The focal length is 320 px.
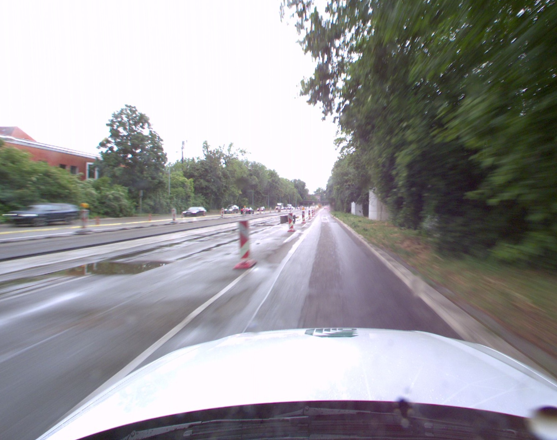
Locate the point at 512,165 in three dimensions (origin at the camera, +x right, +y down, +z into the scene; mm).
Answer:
(4385, -994, 5291)

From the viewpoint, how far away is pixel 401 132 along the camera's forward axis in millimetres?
8327

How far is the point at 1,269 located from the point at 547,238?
12569 mm

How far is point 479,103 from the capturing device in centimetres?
365

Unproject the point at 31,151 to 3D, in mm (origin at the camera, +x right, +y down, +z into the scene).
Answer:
(-26792, -7625, 39648)

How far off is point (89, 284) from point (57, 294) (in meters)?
0.79

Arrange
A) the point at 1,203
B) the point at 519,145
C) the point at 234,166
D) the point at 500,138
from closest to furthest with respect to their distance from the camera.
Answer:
1. the point at 500,138
2. the point at 519,145
3. the point at 1,203
4. the point at 234,166

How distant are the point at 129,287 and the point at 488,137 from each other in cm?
691

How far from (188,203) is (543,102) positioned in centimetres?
5600

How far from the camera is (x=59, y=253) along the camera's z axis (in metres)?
12.0

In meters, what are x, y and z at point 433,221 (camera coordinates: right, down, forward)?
(4.23, 0.05, 8.09)

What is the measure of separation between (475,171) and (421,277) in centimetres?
362

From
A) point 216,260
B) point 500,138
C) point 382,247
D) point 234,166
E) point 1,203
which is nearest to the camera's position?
point 500,138

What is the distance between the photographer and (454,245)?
764 centimetres

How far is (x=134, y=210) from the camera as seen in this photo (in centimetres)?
4599

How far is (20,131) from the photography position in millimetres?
85021

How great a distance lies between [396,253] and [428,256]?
1.96 m

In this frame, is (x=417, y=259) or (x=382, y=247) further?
(x=382, y=247)

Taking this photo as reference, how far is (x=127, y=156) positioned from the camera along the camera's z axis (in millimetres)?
47447

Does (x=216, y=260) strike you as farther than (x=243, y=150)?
No

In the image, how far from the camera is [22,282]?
7.64 metres

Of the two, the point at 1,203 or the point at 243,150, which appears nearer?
the point at 1,203

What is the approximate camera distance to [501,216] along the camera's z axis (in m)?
7.20
